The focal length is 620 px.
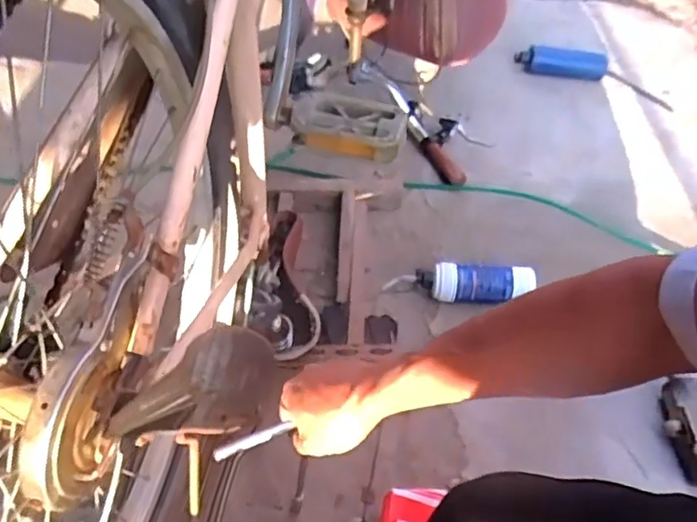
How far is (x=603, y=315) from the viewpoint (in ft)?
1.367

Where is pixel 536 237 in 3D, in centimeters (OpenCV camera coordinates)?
(34.9, -4.4, 114.2)

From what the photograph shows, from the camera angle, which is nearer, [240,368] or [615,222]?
[240,368]

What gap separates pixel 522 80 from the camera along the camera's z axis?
138.5 centimetres

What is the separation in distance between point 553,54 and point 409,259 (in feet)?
2.382

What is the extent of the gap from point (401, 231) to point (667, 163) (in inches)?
24.89

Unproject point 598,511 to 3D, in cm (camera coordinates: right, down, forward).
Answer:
(23.0, 23.1, 56.6)

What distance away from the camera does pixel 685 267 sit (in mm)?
366

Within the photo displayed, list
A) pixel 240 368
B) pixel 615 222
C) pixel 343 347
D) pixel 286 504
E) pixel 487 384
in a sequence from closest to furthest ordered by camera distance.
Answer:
pixel 487 384
pixel 240 368
pixel 286 504
pixel 343 347
pixel 615 222

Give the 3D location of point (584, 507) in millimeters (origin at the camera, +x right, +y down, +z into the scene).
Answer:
(220, 230, 574)

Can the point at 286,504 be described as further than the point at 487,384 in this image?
Yes

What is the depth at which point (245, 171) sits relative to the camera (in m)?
0.734

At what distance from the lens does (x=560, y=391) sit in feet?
1.479

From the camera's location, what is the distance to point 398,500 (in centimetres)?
73.9

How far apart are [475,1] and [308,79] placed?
1.314 feet

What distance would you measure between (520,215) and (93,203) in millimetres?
825

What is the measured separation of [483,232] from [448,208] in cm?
7.7

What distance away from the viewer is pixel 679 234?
1162 millimetres

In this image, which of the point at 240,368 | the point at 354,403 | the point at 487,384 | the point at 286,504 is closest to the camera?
the point at 487,384

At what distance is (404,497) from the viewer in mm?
740

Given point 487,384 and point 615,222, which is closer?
point 487,384

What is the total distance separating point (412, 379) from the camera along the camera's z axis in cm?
49.4

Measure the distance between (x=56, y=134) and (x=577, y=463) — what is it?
2.555 ft
